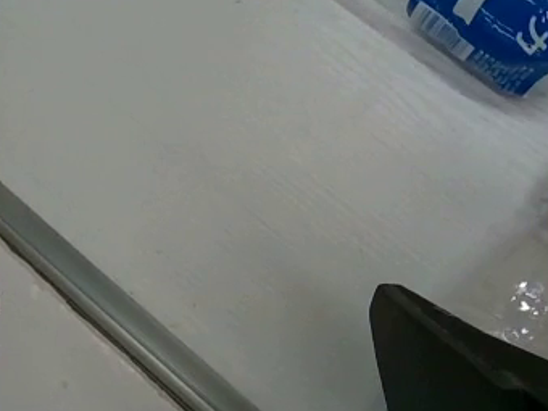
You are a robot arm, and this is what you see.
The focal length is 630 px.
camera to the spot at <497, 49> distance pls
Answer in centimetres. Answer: 27.9
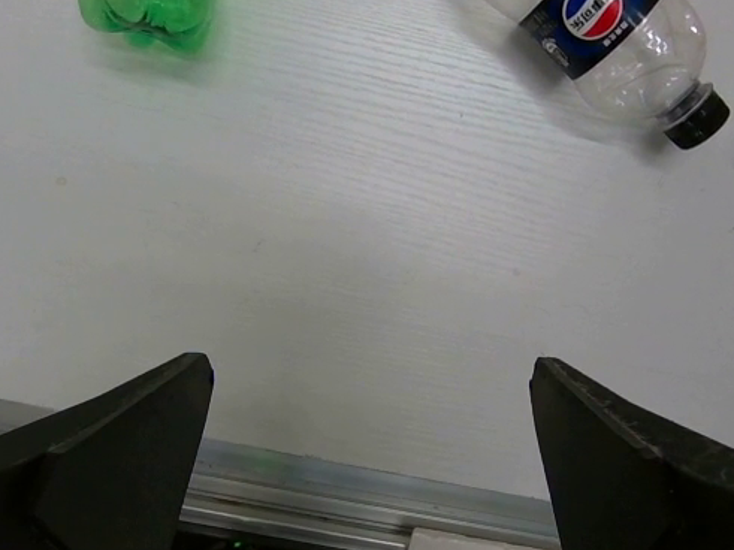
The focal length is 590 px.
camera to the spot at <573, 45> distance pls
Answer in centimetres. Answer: 28.4
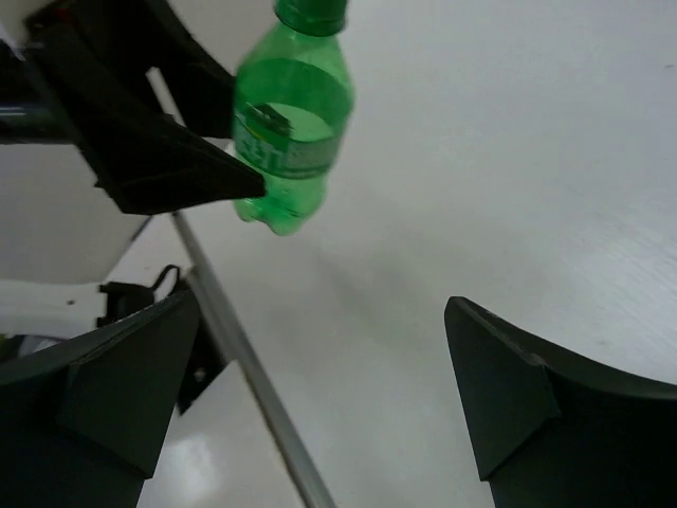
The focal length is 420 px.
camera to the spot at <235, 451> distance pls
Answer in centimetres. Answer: 51.0
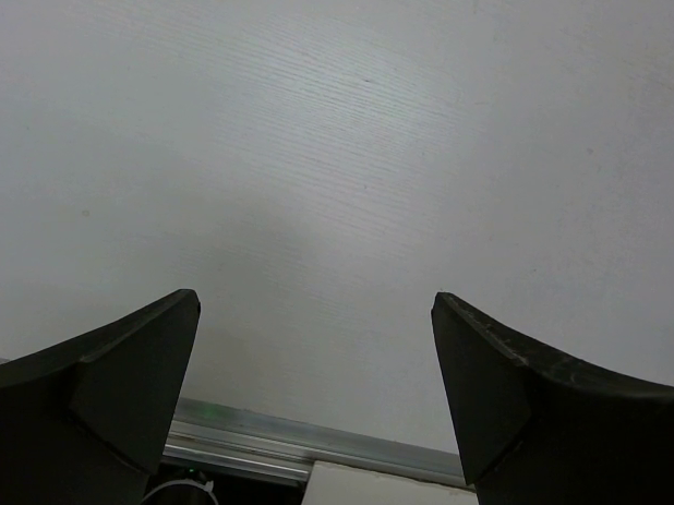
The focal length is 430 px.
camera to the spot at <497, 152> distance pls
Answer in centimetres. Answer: 37.2
